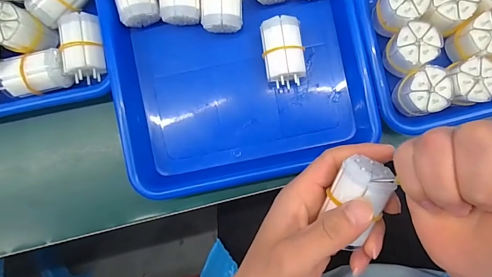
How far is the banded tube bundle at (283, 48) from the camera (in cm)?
34.1
